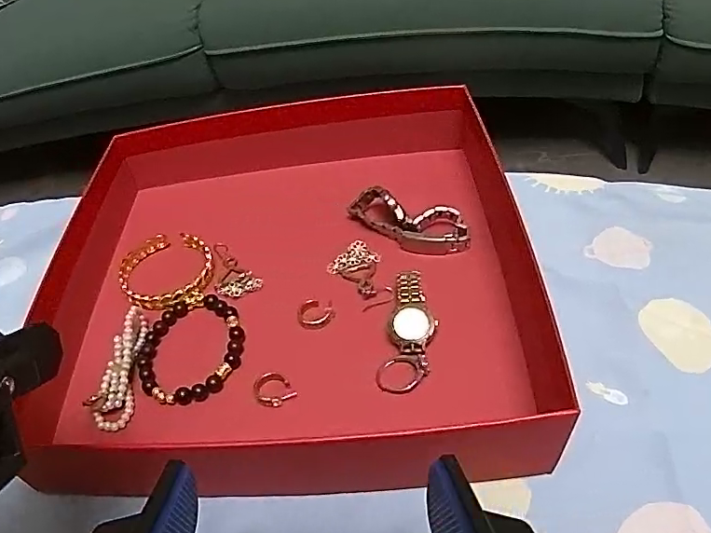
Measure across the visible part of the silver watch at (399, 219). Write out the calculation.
True size ≈ 7.3 cm
Opposite edges: (349, 206), (469, 239)
Apparent size = √((469 − 349)² + (239 − 206)²) = 124 px
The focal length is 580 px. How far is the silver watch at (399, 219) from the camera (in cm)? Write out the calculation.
Depth = focal length × true size ÷ apparent size = 580 × 7.3 ÷ 124 = 34.1 cm
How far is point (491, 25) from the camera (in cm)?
69.8
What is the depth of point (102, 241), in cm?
34.3
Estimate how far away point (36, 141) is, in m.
1.02
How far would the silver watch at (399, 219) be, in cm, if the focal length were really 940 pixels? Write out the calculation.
Depth = focal length × true size ÷ apparent size = 940 × 7.3 ÷ 124 = 55.3 cm
